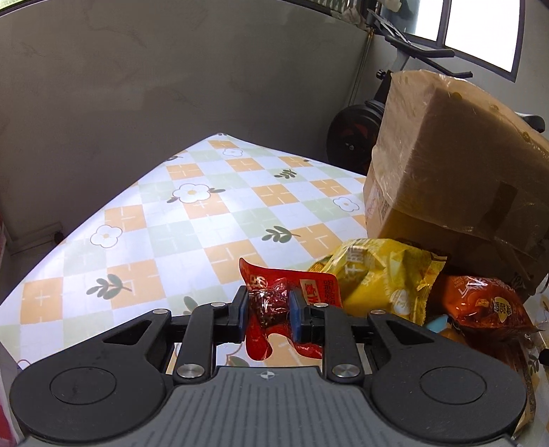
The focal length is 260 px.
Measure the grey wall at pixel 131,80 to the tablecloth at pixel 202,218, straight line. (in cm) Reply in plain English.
The actual distance between the grey wall at pixel 131,80 and the tablecloth at pixel 202,218 is close to 78.6 centimeters.
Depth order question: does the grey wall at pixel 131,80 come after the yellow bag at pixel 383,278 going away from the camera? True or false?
True.
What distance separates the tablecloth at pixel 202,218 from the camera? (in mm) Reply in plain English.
Relative to the camera, the tablecloth at pixel 202,218 sits at a depth of 334 millimeters.
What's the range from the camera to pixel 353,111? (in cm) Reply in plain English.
From the lens, pixel 353,111 is about 124.0 centimeters away.
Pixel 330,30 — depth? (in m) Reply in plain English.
Seen from the camera, pixel 330,30 lies at a depth of 1.099 meters.
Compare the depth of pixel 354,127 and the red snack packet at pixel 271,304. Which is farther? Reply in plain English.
In terms of distance to the camera, between pixel 354,127 and the red snack packet at pixel 271,304 the larger belongs to pixel 354,127.
